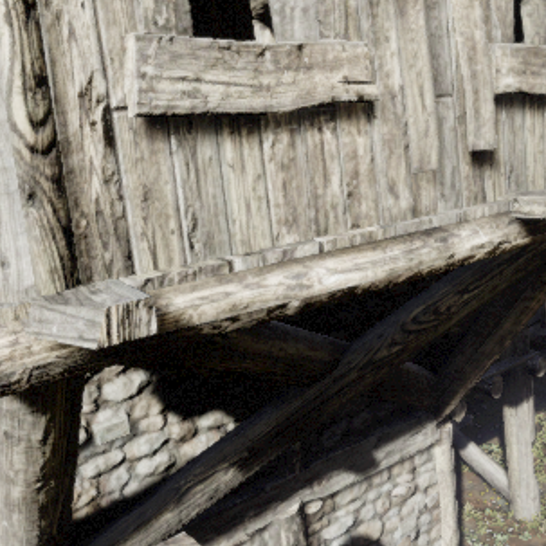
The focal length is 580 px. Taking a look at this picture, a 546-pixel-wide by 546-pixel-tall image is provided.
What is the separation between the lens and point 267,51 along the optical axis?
2618mm

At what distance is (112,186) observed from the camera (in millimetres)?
2323

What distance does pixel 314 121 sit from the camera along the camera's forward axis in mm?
2882

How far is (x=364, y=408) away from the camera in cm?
633

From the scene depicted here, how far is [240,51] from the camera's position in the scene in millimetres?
2529

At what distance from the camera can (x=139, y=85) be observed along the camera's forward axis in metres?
2.27

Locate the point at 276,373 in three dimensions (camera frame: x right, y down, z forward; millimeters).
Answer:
(24, 683, 3892)

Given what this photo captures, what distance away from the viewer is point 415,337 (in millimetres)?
4498

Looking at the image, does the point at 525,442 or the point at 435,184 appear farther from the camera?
the point at 525,442

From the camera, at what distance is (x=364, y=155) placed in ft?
10.1

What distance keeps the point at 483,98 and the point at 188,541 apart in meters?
2.92

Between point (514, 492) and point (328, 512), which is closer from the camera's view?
point (328, 512)

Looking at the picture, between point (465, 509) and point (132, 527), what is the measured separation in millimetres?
6860

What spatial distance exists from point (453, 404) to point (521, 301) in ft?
5.53

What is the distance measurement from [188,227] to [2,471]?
155cm

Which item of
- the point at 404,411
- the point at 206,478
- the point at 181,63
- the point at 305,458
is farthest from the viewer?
the point at 404,411

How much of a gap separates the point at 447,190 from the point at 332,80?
1085 millimetres

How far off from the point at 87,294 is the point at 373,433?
16.1 ft

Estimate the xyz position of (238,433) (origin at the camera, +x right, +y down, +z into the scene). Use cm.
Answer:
(-26, 122, 437)

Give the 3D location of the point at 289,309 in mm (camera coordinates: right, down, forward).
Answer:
(77, 175, 2770)

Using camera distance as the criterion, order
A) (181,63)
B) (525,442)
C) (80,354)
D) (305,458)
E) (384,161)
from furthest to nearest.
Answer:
(525,442) → (305,458) → (384,161) → (181,63) → (80,354)

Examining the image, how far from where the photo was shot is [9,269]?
6.83ft

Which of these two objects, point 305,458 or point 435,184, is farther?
point 305,458
